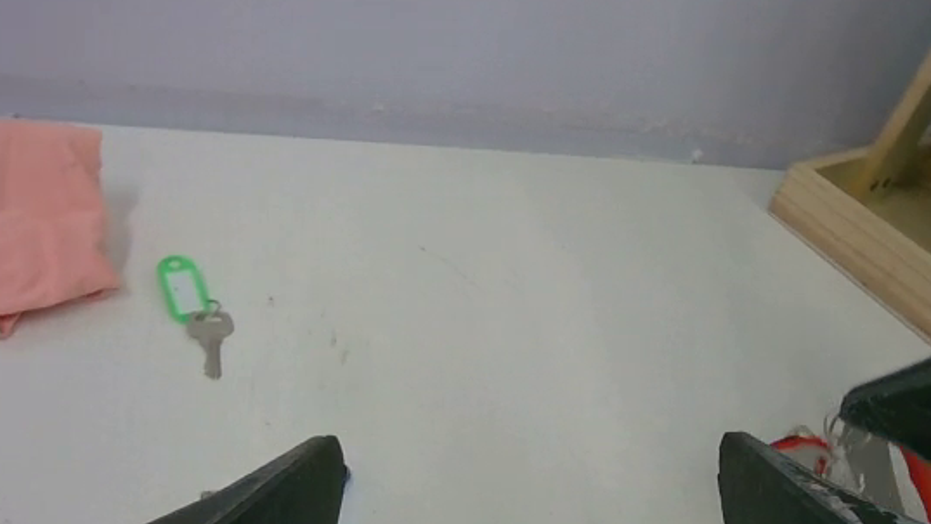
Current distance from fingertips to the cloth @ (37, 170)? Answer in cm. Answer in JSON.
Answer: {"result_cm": 39.7}
